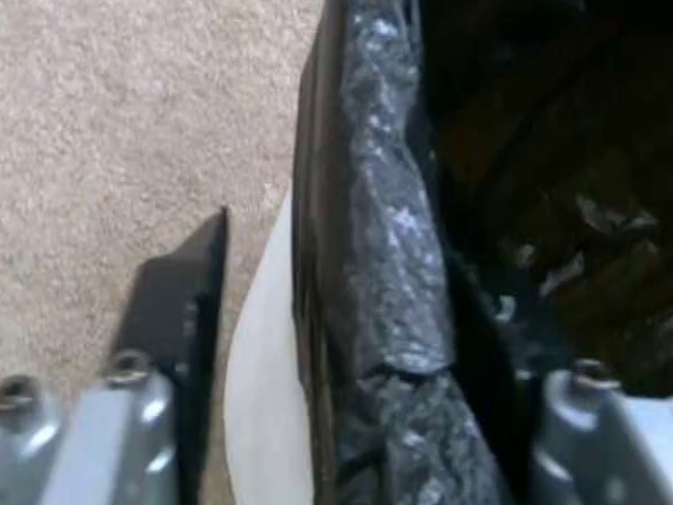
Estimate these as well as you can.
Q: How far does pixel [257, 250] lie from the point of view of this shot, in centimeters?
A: Approximately 34.1 centimetres.
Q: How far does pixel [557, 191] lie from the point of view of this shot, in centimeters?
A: Approximately 27.7 centimetres.
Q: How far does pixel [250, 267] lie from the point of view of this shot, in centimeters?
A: Approximately 33.7 centimetres.
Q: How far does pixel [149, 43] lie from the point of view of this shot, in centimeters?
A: Approximately 34.6 centimetres.
